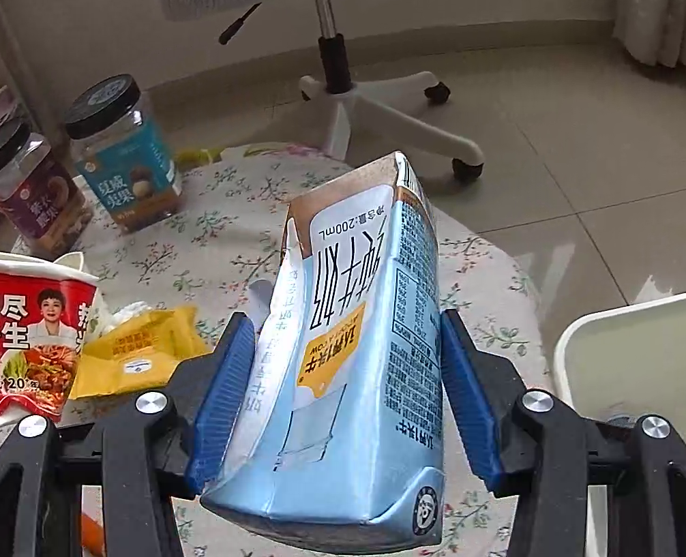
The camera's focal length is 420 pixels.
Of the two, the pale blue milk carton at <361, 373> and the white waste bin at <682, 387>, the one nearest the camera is the pale blue milk carton.
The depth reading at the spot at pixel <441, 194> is 30.5 inches.
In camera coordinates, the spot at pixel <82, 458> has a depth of 2.7 inches.
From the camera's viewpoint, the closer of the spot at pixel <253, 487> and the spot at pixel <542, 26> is the spot at pixel <253, 487>.
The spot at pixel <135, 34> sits 39.9 inches from the camera.
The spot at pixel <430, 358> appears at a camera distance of 4.2 inches.
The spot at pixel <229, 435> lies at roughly 3.6 inches from the camera.
